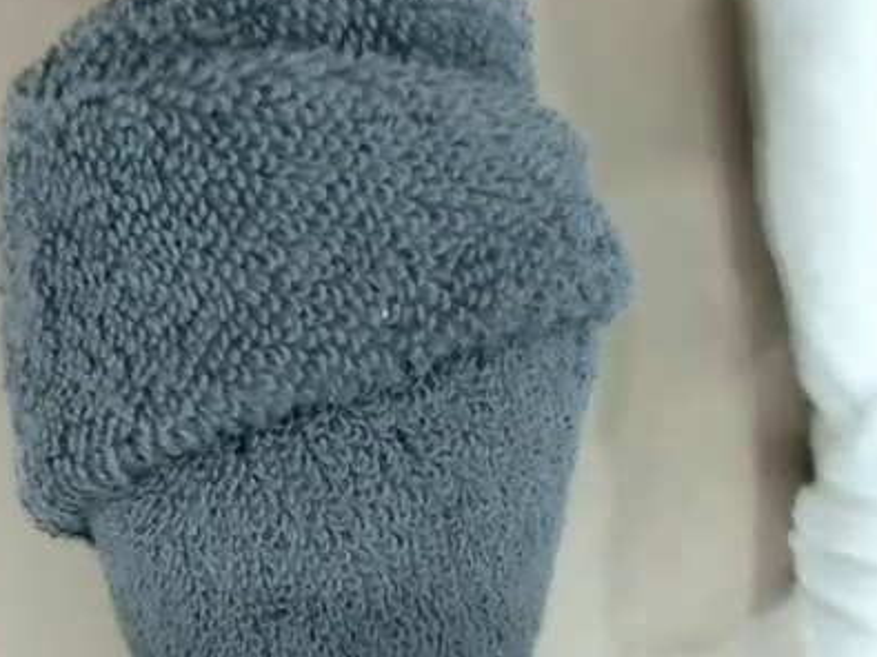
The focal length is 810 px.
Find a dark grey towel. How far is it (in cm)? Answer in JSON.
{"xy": [314, 276], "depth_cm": 7.5}
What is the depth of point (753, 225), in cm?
17.4
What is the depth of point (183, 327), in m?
0.08
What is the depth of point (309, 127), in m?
0.07
